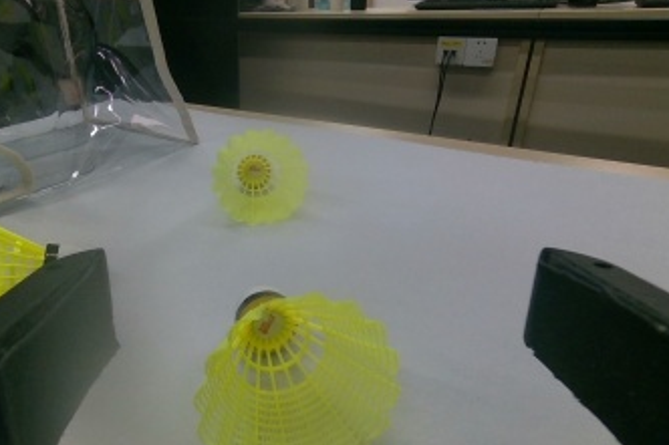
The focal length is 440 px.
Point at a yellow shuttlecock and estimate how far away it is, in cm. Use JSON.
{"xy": [297, 397], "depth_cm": 16.9}
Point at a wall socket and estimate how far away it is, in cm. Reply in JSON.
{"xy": [474, 49], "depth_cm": 127.1}
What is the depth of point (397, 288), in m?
0.234
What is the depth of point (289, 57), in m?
1.618
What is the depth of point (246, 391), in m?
0.170
